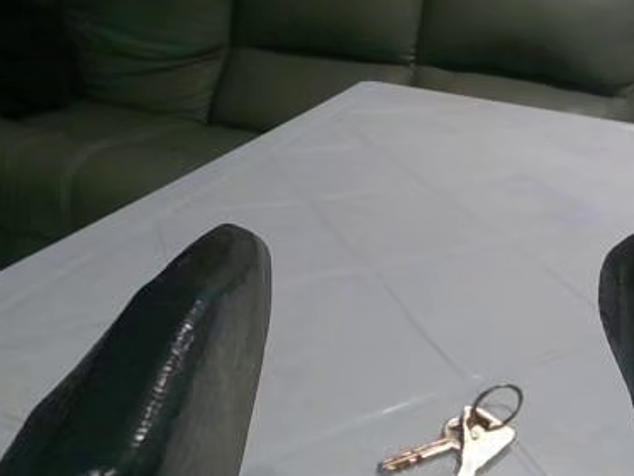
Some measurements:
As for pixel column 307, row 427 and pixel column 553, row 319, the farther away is pixel column 553, row 319.
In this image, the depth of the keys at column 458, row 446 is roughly 0.25m.
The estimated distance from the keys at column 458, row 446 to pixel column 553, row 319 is 0.12m.
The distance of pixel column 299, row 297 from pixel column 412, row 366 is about 0.08m.
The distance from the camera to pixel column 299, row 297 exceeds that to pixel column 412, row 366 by 0.05m.
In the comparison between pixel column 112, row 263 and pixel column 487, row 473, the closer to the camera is pixel column 487, row 473.
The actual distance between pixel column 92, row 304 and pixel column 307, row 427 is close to 0.13m.
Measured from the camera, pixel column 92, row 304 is 0.33m away.
